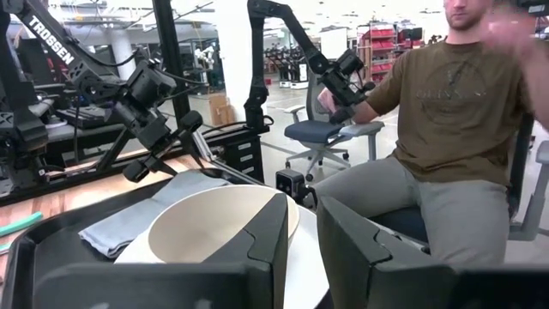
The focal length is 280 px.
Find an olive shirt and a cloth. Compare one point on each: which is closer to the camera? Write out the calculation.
Olive shirt: pixel (455, 88), depth ≈ 62.9 cm
Cloth: pixel (111, 233), depth ≈ 41.1 cm
Comparison: 41.1 < 62.9
Closer: cloth
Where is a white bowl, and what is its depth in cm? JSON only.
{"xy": [195, 227], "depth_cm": 37.0}
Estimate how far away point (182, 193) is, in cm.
52.3
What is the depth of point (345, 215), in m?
0.084
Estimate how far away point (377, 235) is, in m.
0.070
